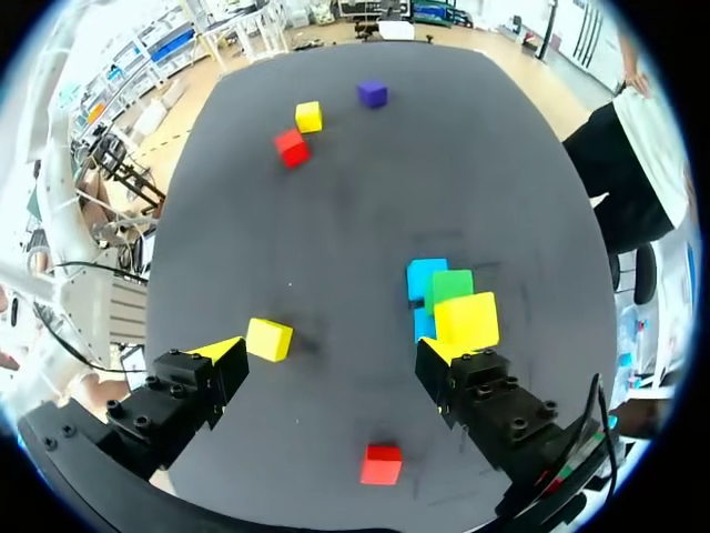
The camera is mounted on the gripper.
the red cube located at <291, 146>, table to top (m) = 0.03
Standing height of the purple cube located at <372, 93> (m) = 0.03
